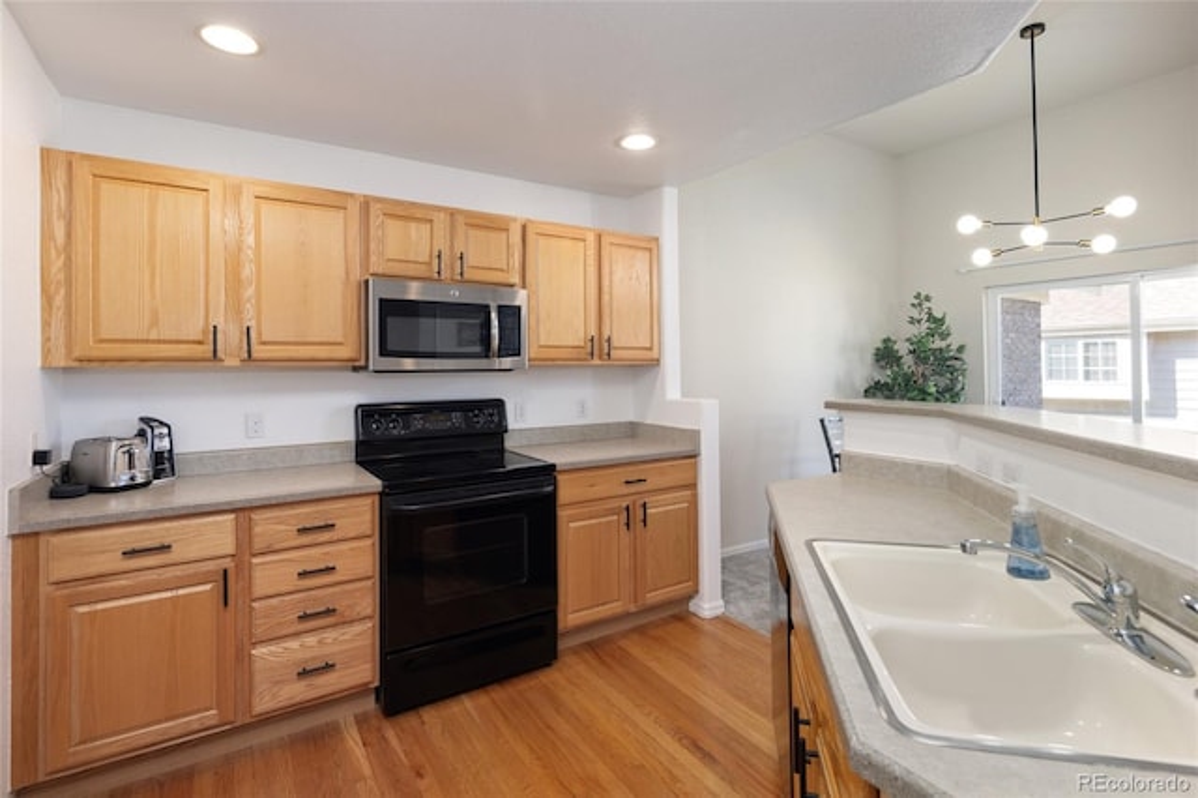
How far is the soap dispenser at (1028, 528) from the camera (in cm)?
127.0
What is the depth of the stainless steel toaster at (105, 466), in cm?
203.3
